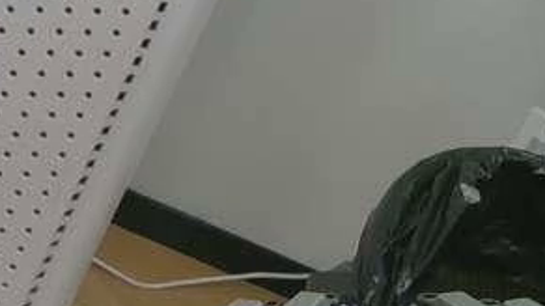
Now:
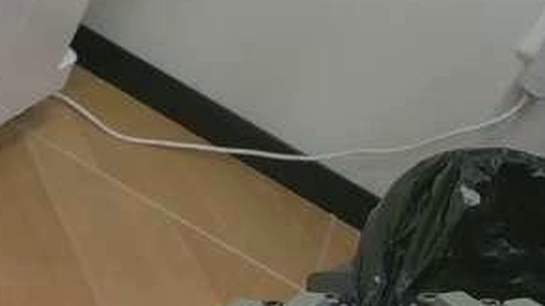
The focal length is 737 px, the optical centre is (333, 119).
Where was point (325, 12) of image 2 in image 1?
[326, 135]
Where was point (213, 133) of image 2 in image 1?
[223, 261]
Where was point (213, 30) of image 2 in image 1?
[216, 162]
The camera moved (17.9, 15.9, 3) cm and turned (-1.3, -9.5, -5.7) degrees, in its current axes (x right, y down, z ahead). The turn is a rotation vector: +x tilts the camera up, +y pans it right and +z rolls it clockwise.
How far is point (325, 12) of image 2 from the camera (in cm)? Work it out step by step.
In image 1: (326, 135)
Lens distortion: small
With the camera's turn undone = (326, 135) rotated by (1.3, 9.5, 5.7) degrees = (448, 124)
Shift in x = 448 - 325 = 123 px
Pixels from centre = 448 - 333 = 115 px
Depth = (focal length * move right - pixels from centre * move ahead) / shift = (737 * 17.9 - 115 * 3) / 123 = (13192.3 - 345) / 123 = 12847.3 / 123 = 104.4 cm
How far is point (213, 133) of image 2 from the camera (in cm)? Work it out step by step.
In image 1: (223, 261)
Lens distortion: small
With the camera's turn undone = (223, 261) rotated by (1.3, 9.5, 5.7) degrees = (334, 237)
Shift in x = 334 - 213 = 121 px
Pixels from centre = 334 - 333 = 1 px
Depth = (focal length * move right - pixels from centre * move ahead) / shift = (737 * 17.9 - 1 * 3) / 121 = (13192.3 - 3) / 121 = 13189.3 / 121 = 109.0 cm
